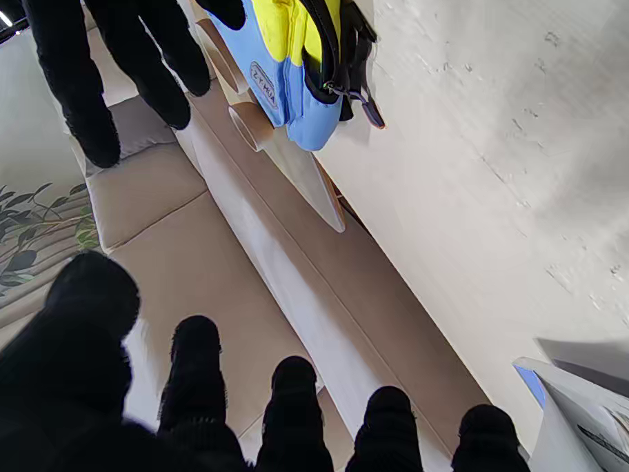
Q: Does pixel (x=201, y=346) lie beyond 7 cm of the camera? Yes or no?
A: Yes.
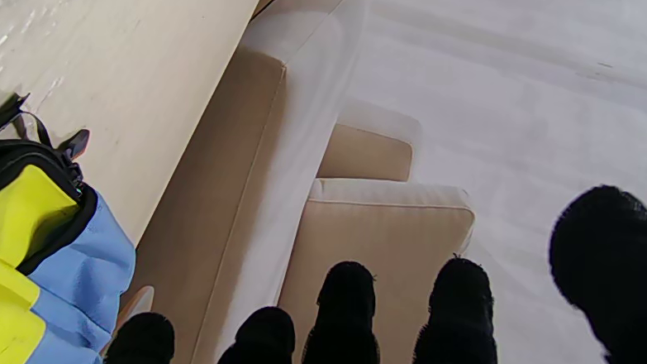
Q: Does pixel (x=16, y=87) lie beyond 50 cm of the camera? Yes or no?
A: No.
